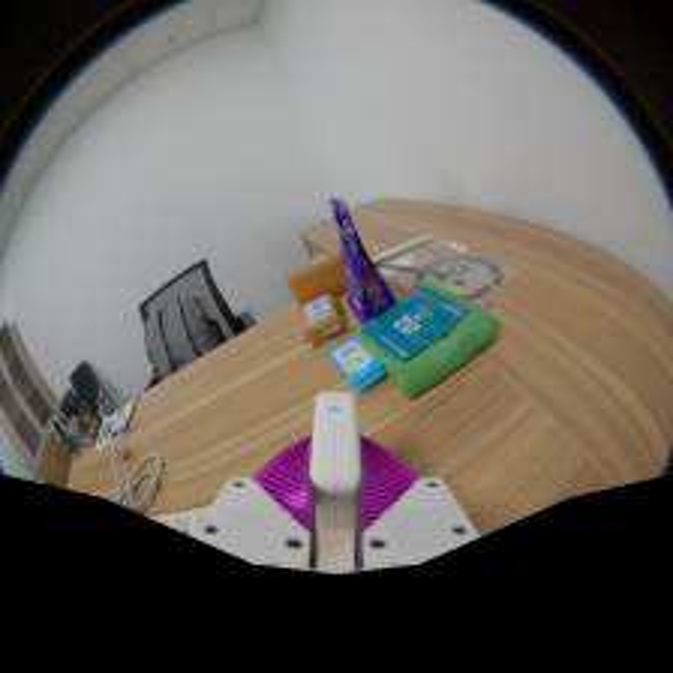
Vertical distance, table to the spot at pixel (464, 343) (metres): 0.02
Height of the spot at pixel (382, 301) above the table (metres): 0.04
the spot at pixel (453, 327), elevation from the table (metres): 0.03
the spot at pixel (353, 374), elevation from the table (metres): 0.02
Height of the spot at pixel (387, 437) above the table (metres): 0.00
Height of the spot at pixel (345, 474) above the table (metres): 0.13
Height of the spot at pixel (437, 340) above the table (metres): 0.03
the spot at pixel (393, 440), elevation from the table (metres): 0.00
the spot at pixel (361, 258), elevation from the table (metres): 0.11
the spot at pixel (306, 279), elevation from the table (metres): 0.06
